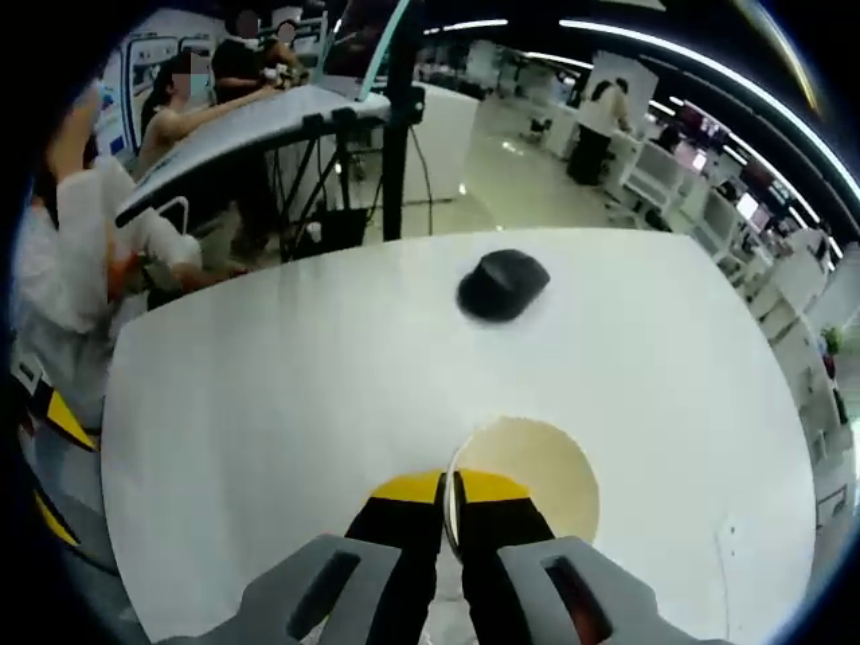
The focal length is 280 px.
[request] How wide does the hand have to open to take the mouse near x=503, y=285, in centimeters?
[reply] ~6 cm
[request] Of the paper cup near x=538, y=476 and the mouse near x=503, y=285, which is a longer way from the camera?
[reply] The mouse
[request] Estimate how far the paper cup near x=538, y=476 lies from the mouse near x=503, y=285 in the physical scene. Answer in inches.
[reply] ~6 in
